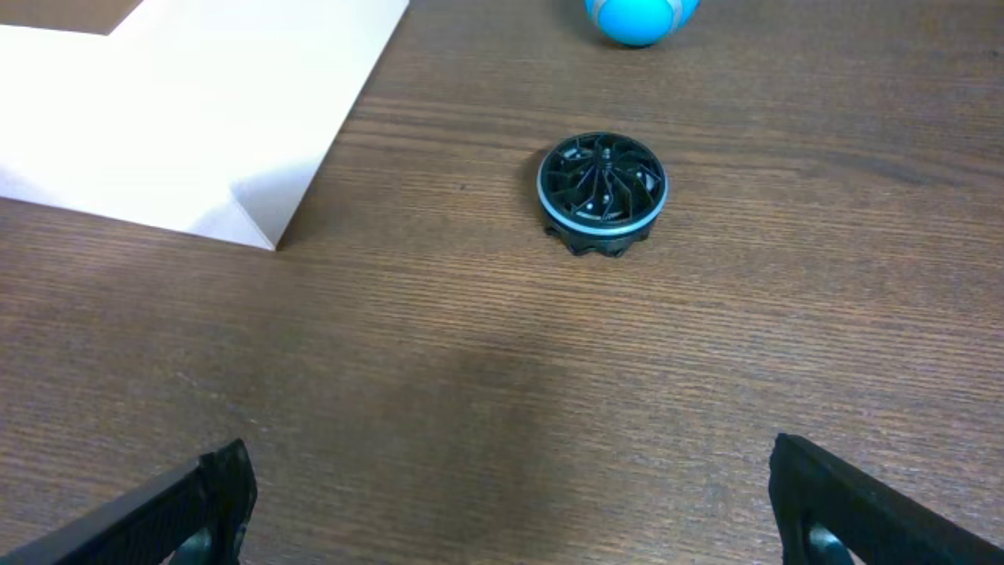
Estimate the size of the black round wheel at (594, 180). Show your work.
Actual size ≈ 5.4 cm
Edges: (563, 139), (639, 238)
Size in the image = √((639 - 563)² + (238 - 139)²) = 125 px
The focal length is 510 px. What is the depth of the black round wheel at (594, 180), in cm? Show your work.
Distance = focal length · actual size / size in the image = 510 · 5.4 / 125 = 22.0 cm
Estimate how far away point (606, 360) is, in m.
0.194
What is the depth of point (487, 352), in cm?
19.9
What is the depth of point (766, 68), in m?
0.267
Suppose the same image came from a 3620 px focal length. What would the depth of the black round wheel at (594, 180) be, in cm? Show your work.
Distance = focal length · actual size / size in the image = 3620 · 5.4 / 125 = 156.4 cm
